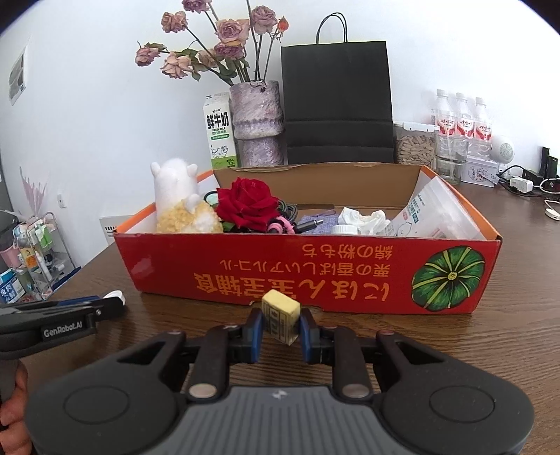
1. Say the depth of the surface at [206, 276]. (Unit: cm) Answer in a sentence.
The estimated depth of the surface at [206, 276] from the camera is 20.4 centimeters.
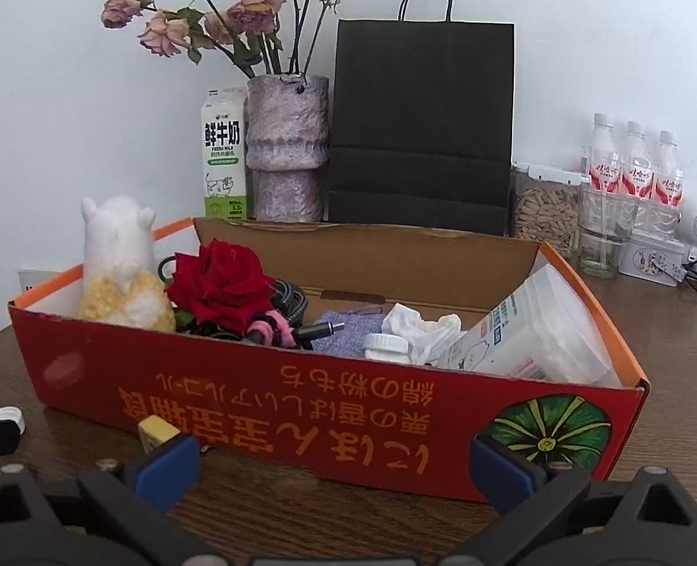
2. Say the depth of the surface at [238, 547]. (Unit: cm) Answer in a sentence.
The estimated depth of the surface at [238, 547] from the camera is 14.9 centimeters.
